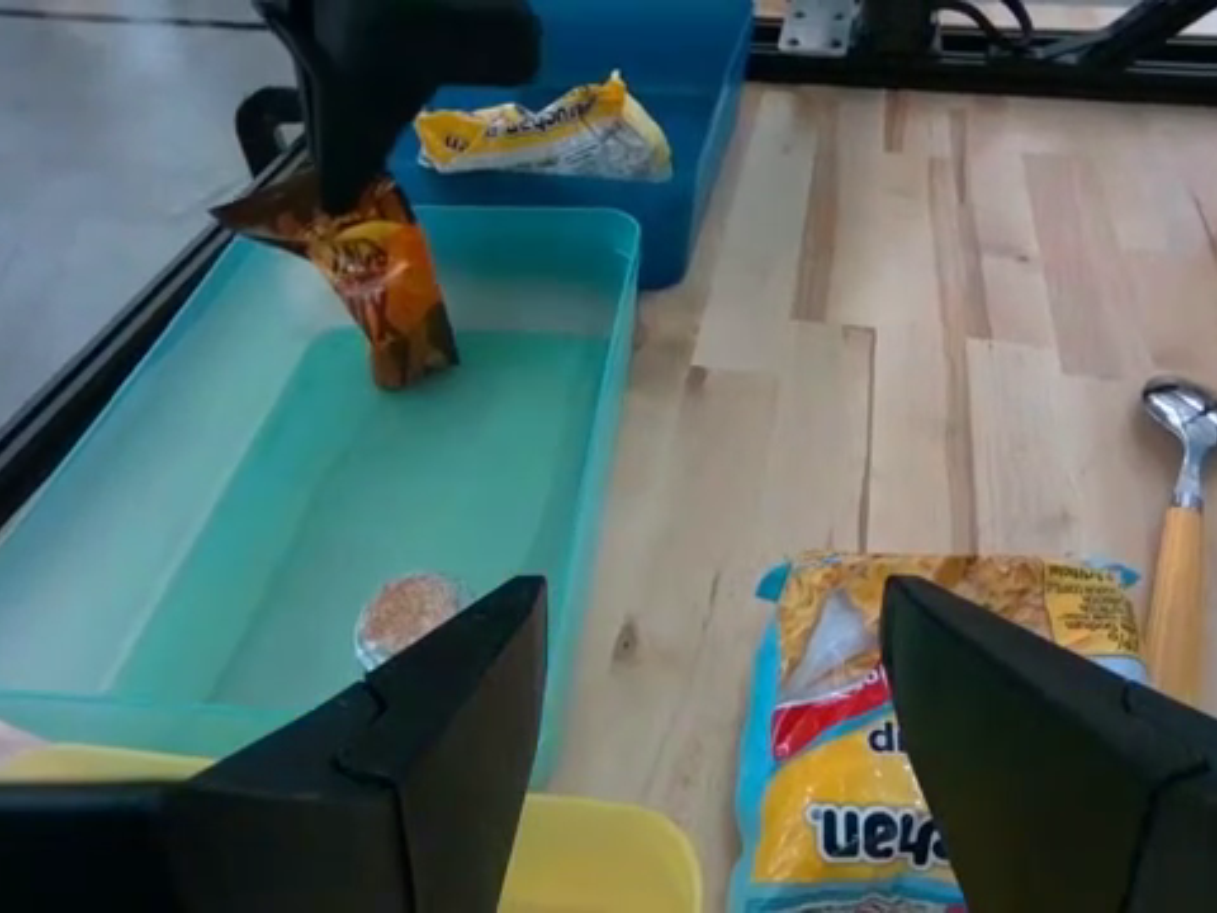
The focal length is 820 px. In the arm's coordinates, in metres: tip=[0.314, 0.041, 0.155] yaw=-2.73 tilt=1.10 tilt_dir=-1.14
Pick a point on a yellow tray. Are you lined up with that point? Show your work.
Yellow tray: at (602, 861)
Going straight down, the gripper lands at: (712, 875)
Error right in the image ≈ -0.029 m
Error up in the image ≈ 0.011 m
Image right, in the arm's axes = (cos(yaw), sin(yaw)) = (cos(-2.73), sin(-2.73)) = (-0.916, -0.400)
Image up, in the arm's axes = (-sin(yaw), cos(yaw)) = (0.400, -0.916)
Move = error right × image right + error up × image up = -0.029 × (-0.916, -0.400) + 0.011 × (0.400, -0.916) = (0.031, 0.002) m
Goal = tip + move = (0.314, 0.041) + (0.031, 0.002) = (0.345, 0.043) m
Distance to move = √(0.031² + 0.002²) = 0.031 m
Lined up (within 0.02 m)? 0.031 ≥ 0.02, so no
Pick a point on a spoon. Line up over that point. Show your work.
Spoon: at (1182, 404)
Going straight down, the gripper lands at: (712, 875)
Error right in the image ≈ 0.217 m
Error up in the image ≈ 0.201 m
Image right, in the arm's axes = (cos(yaw), sin(yaw)) = (cos(-2.73), sin(-2.73)) = (-0.916, -0.400)
Image up, in the arm's axes = (-sin(yaw), cos(yaw)) = (0.400, -0.916)
Move = error right × image right + error up × image up = 0.217 × (-0.916, -0.400) + 0.201 × (0.400, -0.916) = (-0.118, -0.271) m
Goal = tip + move = (0.314, 0.041) + (-0.118, -0.271) = (0.196, -0.230) m
Distance to move = √((-0.118)² + (-0.271)²) = 0.296 m
Lined up already (within 0.02 m)? 0.296 ≥ 0.02, so no
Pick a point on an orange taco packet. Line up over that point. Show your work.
Orange taco packet: at (361, 244)
Going straight down, the gripper lands at: (712, 875)
Error right in the image ≈ -0.136 m
Error up in the image ≈ 0.247 m
Image right, in the arm's axes = (cos(yaw), sin(yaw)) = (cos(-2.73), sin(-2.73)) = (-0.916, -0.400)
Image up, in the arm's axes = (-sin(yaw), cos(yaw)) = (0.400, -0.916)
Move = error right × image right + error up × image up = -0.136 × (-0.916, -0.400) + 0.247 × (0.400, -0.916) = (0.223, -0.172) m
Goal = tip + move = (0.314, 0.041) + (0.223, -0.172) = (0.537, -0.131) m
Distance to move = √(0.223² + (-0.172)²) = 0.282 m
Lined up already (within 0.02 m)? 0.282 ≥ 0.02, so no
